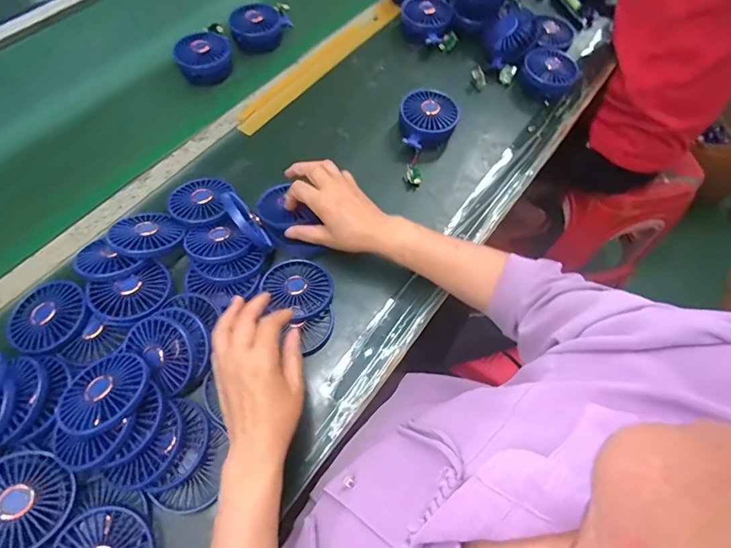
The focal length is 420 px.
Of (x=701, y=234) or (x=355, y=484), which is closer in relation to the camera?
(x=355, y=484)

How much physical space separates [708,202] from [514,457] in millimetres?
1612

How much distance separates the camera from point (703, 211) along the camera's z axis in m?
1.387

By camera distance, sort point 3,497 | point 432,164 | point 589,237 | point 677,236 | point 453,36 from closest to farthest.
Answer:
point 3,497
point 432,164
point 453,36
point 589,237
point 677,236

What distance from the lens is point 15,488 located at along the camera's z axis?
1.230 feet

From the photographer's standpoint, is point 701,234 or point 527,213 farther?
point 701,234

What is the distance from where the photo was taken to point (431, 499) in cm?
26.2

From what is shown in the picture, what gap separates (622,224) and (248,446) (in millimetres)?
957

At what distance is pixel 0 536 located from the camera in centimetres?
36.6

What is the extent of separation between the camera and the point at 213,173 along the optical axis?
59.1cm

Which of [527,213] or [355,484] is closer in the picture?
[355,484]

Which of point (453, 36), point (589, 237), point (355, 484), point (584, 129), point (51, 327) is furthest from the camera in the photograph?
point (589, 237)

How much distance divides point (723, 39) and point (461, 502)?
2.881 ft

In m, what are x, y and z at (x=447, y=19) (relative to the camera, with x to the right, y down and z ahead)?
(0.142, -0.445, 0.729)

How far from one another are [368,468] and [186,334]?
0.798ft

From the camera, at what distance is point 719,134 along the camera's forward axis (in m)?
1.469

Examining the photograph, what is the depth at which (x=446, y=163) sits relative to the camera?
641 millimetres

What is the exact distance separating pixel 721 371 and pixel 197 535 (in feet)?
1.477

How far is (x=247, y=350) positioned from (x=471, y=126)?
0.508 m

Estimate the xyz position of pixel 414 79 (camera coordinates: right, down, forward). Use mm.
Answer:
(84, -333, 713)

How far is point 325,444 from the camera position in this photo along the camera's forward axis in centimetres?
44.6

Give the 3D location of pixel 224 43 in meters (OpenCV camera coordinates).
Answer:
(-0.230, -0.375, 0.674)

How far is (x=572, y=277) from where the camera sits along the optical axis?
0.446 m
